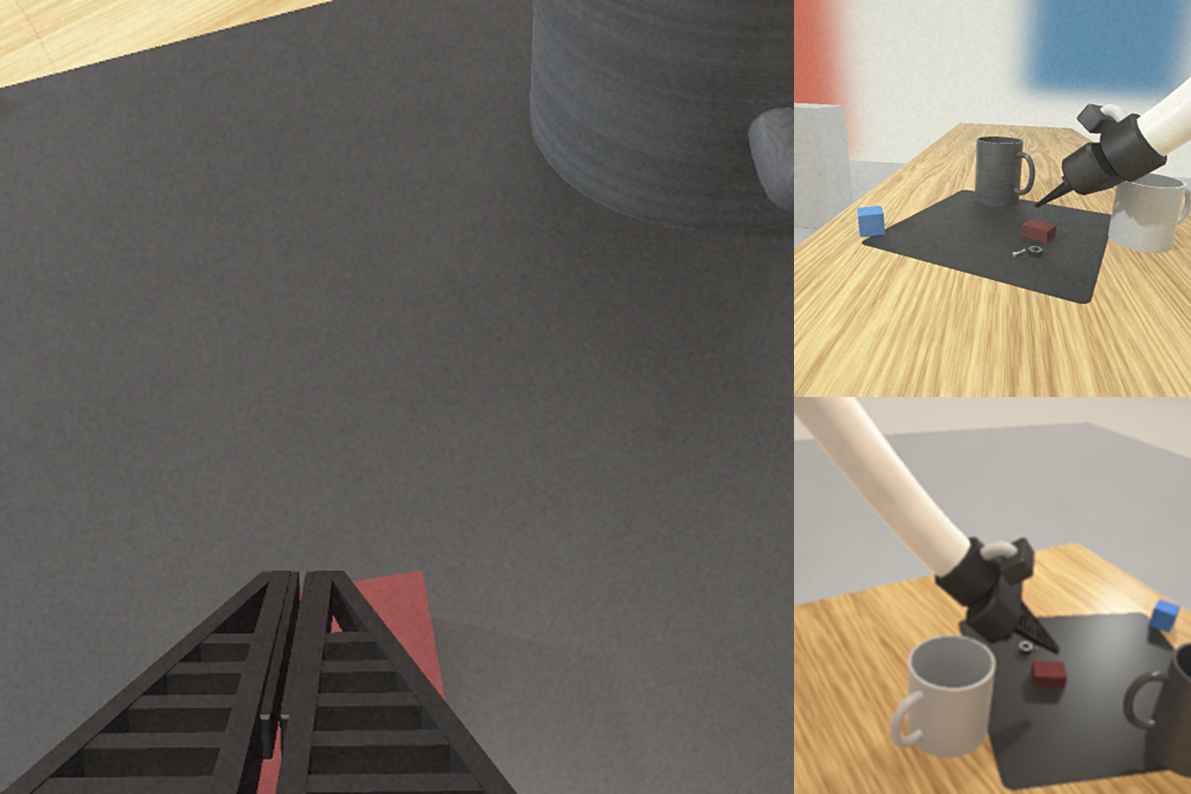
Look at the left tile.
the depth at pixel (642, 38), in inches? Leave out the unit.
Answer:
7.3
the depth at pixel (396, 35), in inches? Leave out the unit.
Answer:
10.5
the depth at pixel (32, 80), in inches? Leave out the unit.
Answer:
10.6
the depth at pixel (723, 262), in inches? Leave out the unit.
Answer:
8.2
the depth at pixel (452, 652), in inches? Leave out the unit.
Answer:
6.4
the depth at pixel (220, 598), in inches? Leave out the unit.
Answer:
6.8
